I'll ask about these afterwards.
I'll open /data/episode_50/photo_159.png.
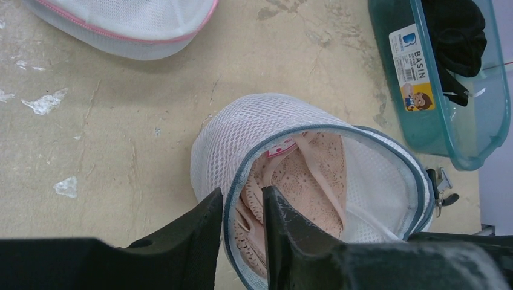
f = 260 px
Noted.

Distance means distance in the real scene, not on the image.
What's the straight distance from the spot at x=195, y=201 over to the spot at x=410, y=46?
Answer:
Estimated: 14.2 in.
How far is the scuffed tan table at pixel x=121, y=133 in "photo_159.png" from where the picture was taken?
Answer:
Close to 9.2 in.
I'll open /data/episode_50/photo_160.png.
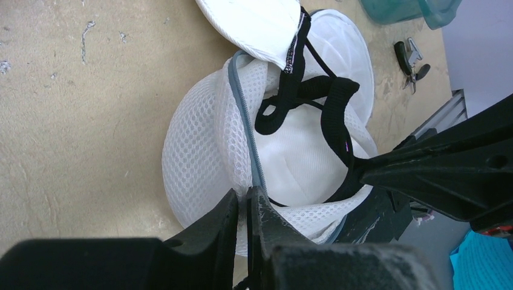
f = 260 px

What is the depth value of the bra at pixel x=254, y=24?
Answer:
It's roughly 7.8 in from the lens.
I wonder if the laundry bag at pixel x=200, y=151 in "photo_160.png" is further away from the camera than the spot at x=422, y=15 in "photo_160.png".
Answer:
Nope.
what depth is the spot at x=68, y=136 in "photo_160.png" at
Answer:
I'd estimate 6.6 in.
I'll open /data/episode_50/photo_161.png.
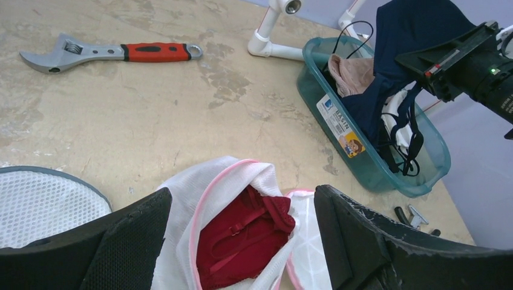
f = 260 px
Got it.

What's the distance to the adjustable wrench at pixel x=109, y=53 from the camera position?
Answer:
The camera is 15.3 in from the adjustable wrench at pixel x=109, y=53.
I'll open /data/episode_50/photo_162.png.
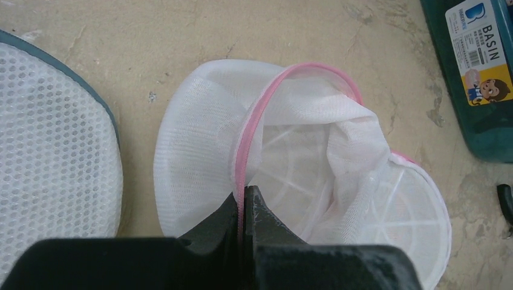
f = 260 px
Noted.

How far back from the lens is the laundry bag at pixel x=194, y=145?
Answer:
7.0 in, roughly.
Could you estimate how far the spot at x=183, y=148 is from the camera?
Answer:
Close to 6.9 in.
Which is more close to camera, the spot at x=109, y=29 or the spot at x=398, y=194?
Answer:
I'd say the spot at x=109, y=29.
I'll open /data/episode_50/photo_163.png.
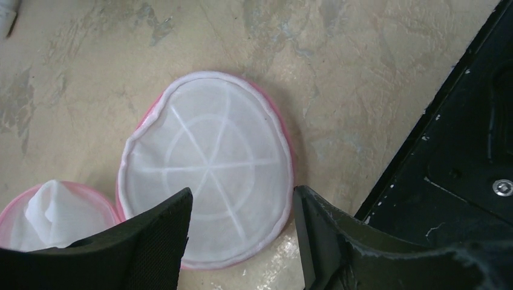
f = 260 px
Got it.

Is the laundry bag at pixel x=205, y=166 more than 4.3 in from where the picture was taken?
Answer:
Yep.
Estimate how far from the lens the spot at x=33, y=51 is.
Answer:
It's about 13.6 in away.
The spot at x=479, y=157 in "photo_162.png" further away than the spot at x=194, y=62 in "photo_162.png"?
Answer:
Yep.
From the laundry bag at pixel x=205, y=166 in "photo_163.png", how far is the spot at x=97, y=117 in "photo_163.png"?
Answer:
It's about 6.1 in.
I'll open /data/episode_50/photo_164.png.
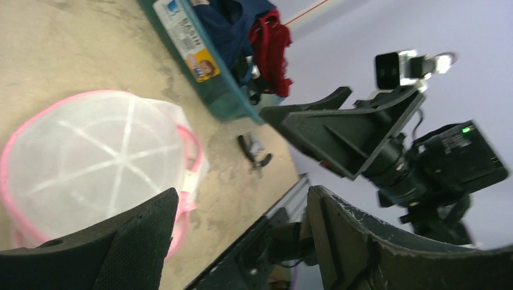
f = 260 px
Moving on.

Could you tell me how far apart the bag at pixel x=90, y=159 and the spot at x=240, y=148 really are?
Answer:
Roughly 12.0 in.
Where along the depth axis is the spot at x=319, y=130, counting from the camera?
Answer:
Looks like 8.8 in.
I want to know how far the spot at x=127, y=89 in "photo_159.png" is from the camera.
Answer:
Roughly 9.3 in from the viewpoint.
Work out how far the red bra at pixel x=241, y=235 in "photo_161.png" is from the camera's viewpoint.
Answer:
Maybe 12.1 in.
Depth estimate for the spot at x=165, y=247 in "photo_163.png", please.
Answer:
The depth is 4.1 in.
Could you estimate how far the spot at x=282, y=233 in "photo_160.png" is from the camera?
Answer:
It's roughly 3.3 in from the lens.
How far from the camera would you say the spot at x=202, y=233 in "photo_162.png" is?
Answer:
The camera is 3.3 in from the spot at x=202, y=233 in "photo_162.png".
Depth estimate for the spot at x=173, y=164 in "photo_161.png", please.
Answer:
The camera is 14.3 in from the spot at x=173, y=164 in "photo_161.png".
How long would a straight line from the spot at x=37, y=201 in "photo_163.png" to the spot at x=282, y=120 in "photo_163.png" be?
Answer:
They're about 8.3 in apart.
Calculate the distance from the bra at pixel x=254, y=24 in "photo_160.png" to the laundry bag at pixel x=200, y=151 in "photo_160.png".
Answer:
My estimate is 4.2 in.
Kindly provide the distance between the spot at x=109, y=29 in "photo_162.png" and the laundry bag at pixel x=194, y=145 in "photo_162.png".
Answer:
Best guess: 4.2 in.
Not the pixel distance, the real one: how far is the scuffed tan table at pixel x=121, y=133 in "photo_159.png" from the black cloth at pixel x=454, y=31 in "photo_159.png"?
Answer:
The distance is about 20.4 in.
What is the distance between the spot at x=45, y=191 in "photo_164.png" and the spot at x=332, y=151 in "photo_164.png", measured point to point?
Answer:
I'd say 8.8 in.
